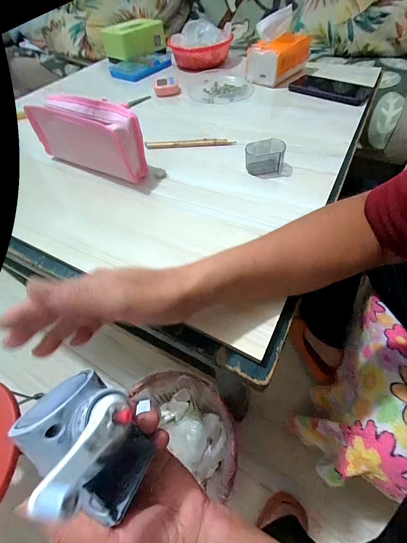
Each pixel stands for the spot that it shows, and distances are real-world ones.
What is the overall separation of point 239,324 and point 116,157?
299mm

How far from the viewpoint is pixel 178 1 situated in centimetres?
147.2

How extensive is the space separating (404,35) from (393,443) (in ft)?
4.52

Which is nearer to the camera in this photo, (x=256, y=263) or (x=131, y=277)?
(x=131, y=277)

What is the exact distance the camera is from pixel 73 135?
378mm

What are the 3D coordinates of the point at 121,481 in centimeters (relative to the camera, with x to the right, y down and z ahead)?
(-5.7, 14.4, 17.2)

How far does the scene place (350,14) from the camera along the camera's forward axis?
1.06 meters

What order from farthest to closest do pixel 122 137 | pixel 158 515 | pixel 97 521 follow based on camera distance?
pixel 122 137
pixel 158 515
pixel 97 521

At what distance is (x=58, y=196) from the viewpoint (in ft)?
1.28

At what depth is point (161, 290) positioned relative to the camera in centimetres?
18.2

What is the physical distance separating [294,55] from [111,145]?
1.681ft

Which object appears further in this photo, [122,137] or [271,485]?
[271,485]

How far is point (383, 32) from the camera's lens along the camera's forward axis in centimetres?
99.9

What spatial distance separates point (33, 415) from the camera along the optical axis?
6.02 inches

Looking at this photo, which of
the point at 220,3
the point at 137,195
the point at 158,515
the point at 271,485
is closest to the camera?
the point at 158,515

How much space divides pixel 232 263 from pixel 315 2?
1402mm

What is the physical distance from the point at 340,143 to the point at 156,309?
0.44 m

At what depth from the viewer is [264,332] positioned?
0.24 meters

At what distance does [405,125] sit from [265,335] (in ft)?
3.29

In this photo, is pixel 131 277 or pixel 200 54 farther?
pixel 200 54

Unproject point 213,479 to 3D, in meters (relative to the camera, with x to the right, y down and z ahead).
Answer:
(0.020, 0.434, 0.523)

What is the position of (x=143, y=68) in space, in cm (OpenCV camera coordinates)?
(-16.7, -56.7, 69.7)

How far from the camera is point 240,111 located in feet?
1.71
